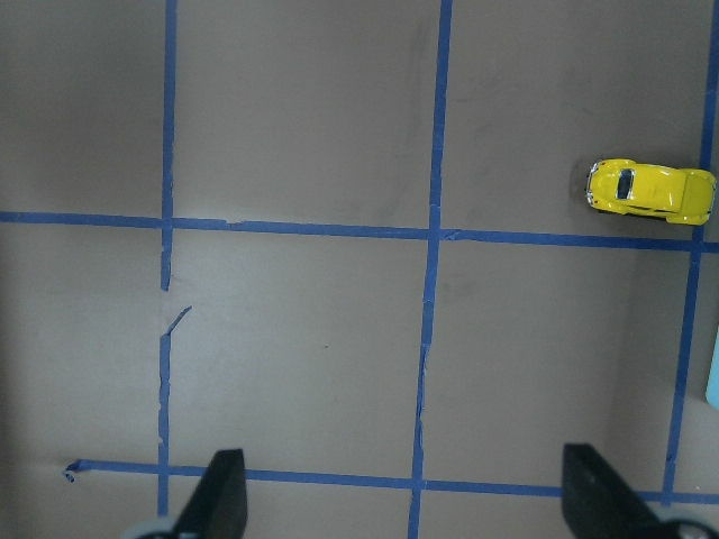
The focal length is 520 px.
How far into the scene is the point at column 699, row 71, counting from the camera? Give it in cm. 45.6 cm.
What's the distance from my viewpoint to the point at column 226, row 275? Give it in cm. 48.5 cm.
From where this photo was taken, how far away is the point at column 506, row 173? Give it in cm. 46.9 cm.
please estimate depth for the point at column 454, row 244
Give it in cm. 47.7 cm.
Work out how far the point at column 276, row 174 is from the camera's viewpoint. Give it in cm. 47.4 cm.
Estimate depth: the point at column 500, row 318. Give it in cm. 48.3 cm.
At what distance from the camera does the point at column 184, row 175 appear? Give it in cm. 47.6 cm.
